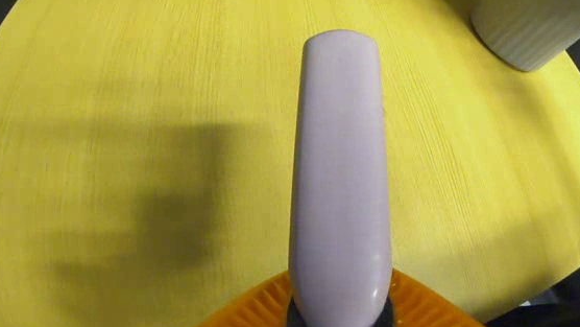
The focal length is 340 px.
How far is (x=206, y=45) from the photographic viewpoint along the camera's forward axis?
0.354 m

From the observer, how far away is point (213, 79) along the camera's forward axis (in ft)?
1.107

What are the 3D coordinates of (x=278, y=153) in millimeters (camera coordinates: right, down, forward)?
(-12, -11, 317)

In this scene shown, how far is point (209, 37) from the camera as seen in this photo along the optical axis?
36.0 cm

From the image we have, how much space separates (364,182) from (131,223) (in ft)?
0.735

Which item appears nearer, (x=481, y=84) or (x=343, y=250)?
(x=343, y=250)

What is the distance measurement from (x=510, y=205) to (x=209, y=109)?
372 mm

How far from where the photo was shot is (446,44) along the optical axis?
44.9 centimetres

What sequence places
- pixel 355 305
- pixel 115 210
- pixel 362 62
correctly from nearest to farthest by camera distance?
pixel 355 305 → pixel 362 62 → pixel 115 210

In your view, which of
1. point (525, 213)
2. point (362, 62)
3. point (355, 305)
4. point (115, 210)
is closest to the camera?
point (355, 305)

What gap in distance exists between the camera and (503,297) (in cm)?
29.1

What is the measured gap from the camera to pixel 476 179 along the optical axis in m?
0.352

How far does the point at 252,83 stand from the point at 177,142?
109 millimetres

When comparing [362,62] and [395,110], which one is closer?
[362,62]

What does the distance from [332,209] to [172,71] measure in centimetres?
28.8

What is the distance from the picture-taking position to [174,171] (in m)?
0.289

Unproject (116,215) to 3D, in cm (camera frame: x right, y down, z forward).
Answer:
(-15.2, 5.6, 26.1)

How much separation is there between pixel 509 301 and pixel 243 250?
11.67 inches

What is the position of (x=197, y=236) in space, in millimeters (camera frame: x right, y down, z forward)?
(-79, 71, 270)

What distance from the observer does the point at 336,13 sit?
0.425m

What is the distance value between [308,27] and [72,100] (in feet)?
1.004

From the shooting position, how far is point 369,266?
0.352ft

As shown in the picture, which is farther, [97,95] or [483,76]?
[483,76]
